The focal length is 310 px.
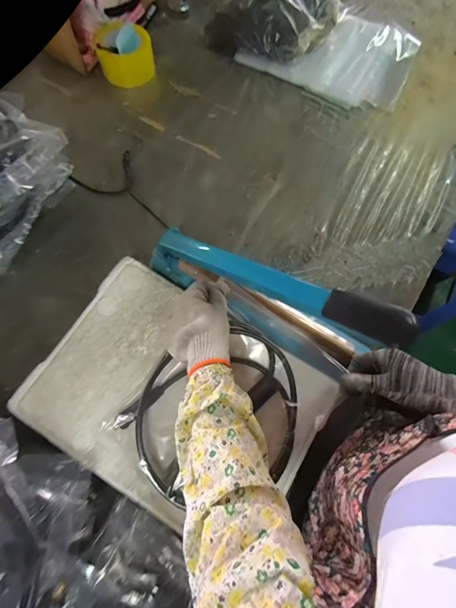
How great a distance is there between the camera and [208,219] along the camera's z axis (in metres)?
0.61

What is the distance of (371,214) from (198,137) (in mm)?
395

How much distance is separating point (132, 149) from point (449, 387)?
0.67 metres

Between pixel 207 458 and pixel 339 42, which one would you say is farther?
pixel 339 42

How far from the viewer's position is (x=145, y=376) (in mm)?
460

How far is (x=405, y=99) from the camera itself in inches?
28.71

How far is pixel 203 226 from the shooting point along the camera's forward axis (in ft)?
1.99

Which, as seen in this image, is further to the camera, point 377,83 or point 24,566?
point 377,83

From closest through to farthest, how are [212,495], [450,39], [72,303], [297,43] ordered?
[212,495]
[72,303]
[297,43]
[450,39]

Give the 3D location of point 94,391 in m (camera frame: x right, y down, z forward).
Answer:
(-0.196, 0.128, 0.458)

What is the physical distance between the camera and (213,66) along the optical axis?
731mm

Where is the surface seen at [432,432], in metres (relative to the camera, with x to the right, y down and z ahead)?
(0.177, 0.111, 0.270)

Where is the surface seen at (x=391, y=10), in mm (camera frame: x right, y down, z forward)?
(422, -757, 805)

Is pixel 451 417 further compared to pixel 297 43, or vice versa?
pixel 297 43

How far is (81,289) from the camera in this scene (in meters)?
0.54

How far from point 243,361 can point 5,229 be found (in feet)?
1.53

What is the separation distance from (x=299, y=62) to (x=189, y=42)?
27.5 cm

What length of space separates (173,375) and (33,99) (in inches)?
25.85

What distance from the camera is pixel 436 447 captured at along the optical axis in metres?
0.25

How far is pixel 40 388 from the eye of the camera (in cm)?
44.9

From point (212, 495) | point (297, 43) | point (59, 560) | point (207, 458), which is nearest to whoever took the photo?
point (212, 495)

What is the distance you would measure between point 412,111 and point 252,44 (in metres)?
0.40

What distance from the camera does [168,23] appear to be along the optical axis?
0.76 meters
